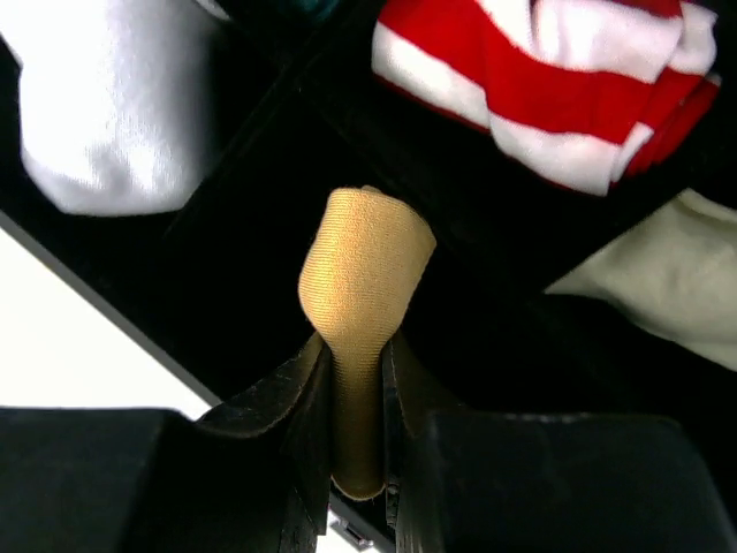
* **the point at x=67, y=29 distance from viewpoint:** 4 inches
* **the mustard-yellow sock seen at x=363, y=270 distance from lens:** 5 inches
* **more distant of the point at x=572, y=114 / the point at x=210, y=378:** the point at x=210, y=378
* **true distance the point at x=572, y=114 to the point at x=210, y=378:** 5 inches
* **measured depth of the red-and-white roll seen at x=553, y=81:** 4 inches
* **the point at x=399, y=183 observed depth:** 5 inches
